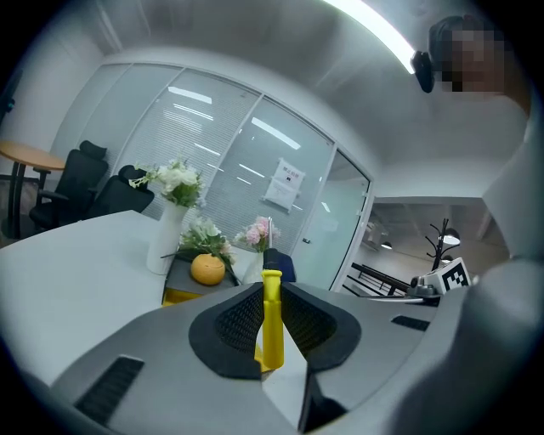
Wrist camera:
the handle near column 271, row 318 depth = 9.4 centimetres.
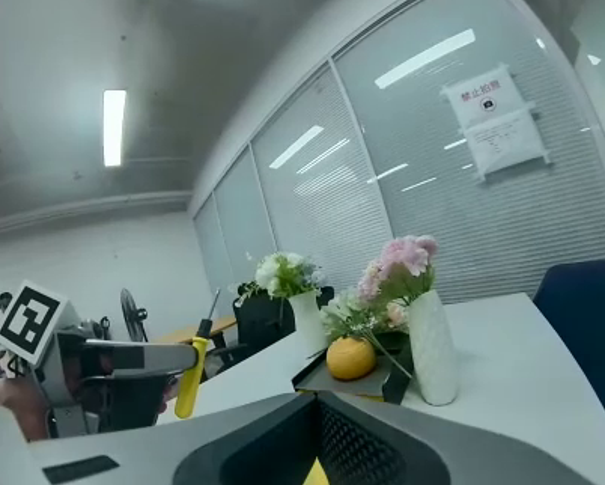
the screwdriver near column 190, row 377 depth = 18.8 centimetres.
